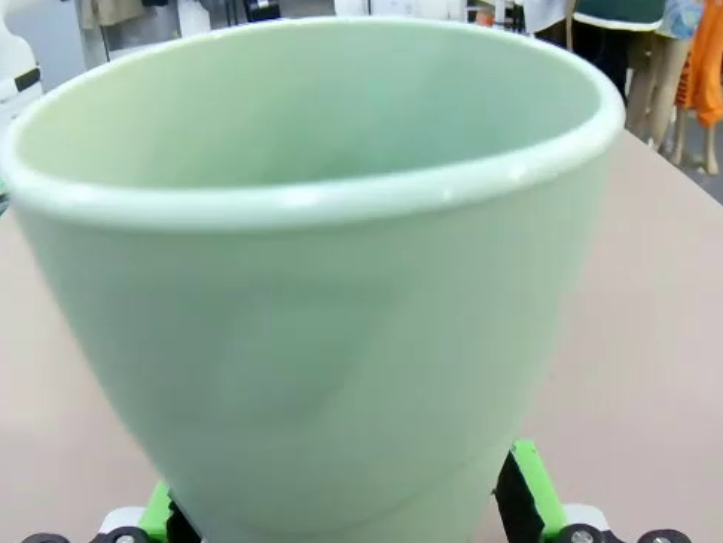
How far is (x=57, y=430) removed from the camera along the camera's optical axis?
21.5 centimetres

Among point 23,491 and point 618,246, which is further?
point 618,246

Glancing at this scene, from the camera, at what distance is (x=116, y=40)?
3.50 meters

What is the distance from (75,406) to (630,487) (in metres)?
0.25

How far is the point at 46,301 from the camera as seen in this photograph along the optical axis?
0.30 metres

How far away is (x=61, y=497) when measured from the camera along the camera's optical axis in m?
0.19

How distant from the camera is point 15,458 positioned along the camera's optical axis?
201 millimetres

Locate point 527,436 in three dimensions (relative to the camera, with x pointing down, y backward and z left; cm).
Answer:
(6.8, -21.1, -6.9)

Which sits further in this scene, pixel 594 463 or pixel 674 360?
pixel 674 360

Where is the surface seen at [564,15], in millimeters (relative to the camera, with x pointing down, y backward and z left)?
(-986, -1831, -785)

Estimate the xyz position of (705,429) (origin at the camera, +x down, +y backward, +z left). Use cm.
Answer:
(6.9, -20.3, -15.6)

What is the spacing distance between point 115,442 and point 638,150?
1.549ft

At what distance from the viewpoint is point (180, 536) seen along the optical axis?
0.10 m

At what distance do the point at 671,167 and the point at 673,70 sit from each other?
1.79m

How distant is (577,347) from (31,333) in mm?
298

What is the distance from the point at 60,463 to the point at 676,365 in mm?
293

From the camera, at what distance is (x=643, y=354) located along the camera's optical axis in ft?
0.80

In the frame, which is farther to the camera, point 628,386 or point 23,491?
point 628,386

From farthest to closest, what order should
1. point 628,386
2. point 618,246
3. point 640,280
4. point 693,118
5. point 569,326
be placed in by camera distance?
point 693,118, point 618,246, point 640,280, point 569,326, point 628,386

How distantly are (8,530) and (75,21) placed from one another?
3.85 meters

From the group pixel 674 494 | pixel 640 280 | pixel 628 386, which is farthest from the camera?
pixel 640 280

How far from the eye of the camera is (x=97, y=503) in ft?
0.61

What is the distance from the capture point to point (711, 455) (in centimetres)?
19.1
